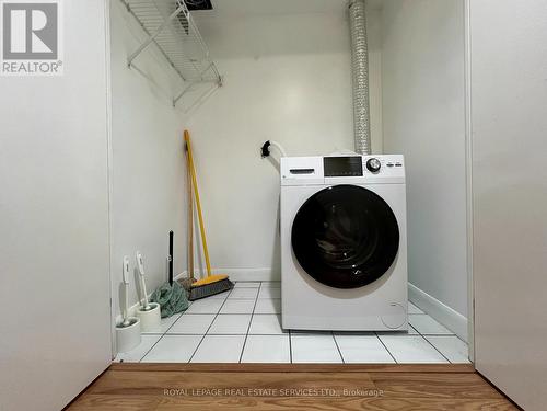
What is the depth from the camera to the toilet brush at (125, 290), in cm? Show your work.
Edges: (125, 256), (125, 324)
True span parallel to the image plane ≈ 34.7 cm
Span in pixels = 324 - 256 = 68 px
Focal length ≈ 230 px
Depth = focal length * true span / span in pixels = 230 * 34.7 / 68 = 117.4 cm
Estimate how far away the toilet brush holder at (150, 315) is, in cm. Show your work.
Edges: (148, 302), (148, 332)
True span parallel to the image plane ≈ 16.2 cm
Span in pixels = 332 - 302 = 30 px
Depth = focal length * true span / span in pixels = 230 * 16.2 / 30 = 124.2 cm
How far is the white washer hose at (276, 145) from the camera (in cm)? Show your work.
Edges: (260, 153), (286, 153)
True span parallel to the image plane ≈ 22.0 cm
Span in pixels = 286 - 260 = 26 px
Depth = focal length * true span / span in pixels = 230 * 22.0 / 26 = 194.6 cm
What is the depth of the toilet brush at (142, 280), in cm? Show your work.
Edges: (137, 251), (145, 308)
True span parallel to the image plane ≈ 31.5 cm
Span in pixels = sqrt((145 - 137)^2 + (308 - 251)^2) = 58 px
Depth = focal length * true span / span in pixels = 230 * 31.5 / 58 = 124.9 cm
